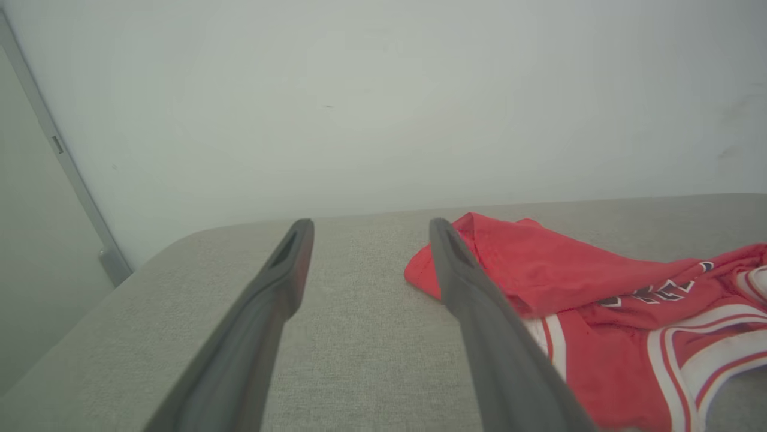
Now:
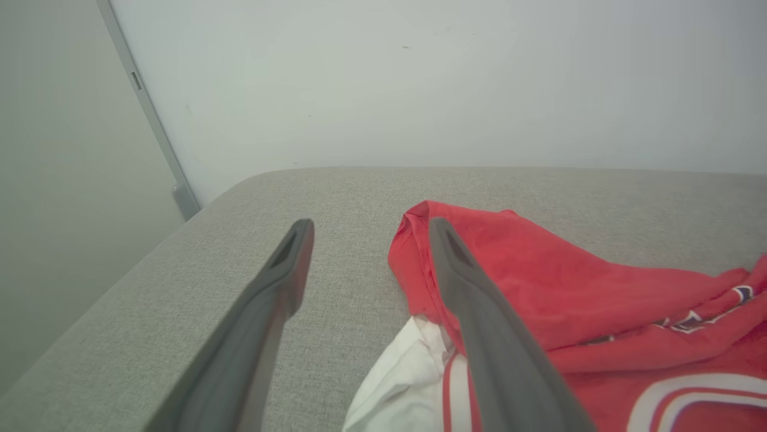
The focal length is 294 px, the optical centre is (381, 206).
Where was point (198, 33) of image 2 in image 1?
[124, 96]
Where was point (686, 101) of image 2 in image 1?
[576, 139]
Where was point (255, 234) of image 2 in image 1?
[181, 303]
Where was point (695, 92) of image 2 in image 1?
[582, 131]
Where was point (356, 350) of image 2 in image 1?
[276, 417]
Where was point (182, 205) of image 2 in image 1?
[110, 270]
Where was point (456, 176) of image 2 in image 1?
[383, 224]
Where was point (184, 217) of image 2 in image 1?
[114, 282]
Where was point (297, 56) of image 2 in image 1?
[228, 116]
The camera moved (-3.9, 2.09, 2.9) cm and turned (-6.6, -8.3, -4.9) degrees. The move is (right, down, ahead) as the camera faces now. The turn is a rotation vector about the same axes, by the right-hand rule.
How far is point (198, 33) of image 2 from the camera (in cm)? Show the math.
Match in image 1: (124, 96)
Lens distortion: too large to triangulate
Estimated depth ≈ 58.1 cm
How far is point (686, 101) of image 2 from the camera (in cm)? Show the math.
Match in image 1: (576, 139)
Lens distortion: too large to triangulate
Estimated depth ≈ 48.7 cm
